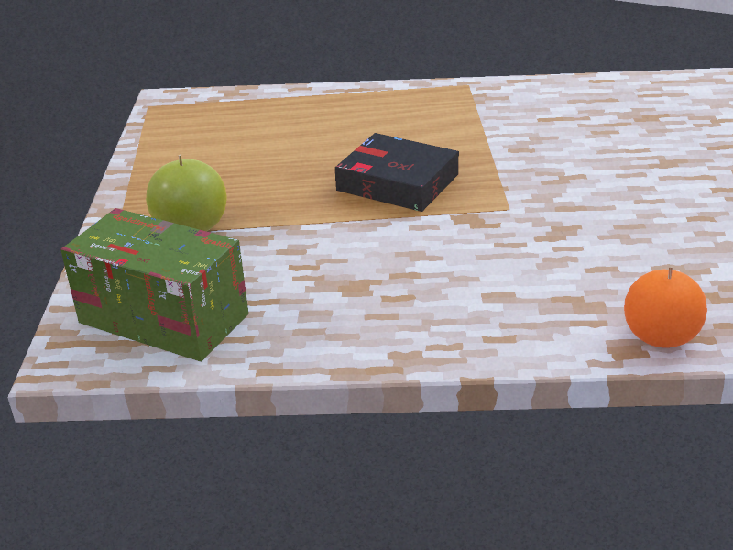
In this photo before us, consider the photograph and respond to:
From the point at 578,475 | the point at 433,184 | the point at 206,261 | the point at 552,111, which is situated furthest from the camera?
the point at 578,475

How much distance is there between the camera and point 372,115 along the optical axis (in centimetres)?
116.6

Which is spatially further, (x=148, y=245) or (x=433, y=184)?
(x=433, y=184)

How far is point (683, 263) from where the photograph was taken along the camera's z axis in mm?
909

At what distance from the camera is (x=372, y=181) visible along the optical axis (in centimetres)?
100.5

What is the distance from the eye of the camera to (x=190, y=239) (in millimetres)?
838

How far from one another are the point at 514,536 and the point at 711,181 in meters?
0.713

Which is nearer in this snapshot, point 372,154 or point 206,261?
point 206,261

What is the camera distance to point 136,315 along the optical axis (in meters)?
0.835

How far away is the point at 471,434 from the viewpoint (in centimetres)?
172.6

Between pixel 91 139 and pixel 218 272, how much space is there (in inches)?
76.48

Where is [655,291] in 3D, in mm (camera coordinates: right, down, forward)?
(212, 12, 790)

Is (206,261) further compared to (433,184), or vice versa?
(433,184)

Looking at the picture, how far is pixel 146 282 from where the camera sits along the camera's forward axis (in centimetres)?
80.8

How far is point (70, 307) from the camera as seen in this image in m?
0.896

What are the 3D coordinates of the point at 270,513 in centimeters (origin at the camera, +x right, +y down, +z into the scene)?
(-14.3, 35.6, 160.4)

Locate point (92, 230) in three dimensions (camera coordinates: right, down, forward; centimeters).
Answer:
(-21.8, -3.5, 85.6)

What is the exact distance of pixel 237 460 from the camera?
5.579 ft

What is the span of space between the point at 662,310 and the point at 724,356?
0.067m

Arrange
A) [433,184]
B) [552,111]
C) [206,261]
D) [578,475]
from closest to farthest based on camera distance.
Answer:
[206,261] → [433,184] → [552,111] → [578,475]

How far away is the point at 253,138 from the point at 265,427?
74.3 cm

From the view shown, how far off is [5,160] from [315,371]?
197.8 centimetres

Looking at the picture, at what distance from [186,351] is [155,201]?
17.4cm
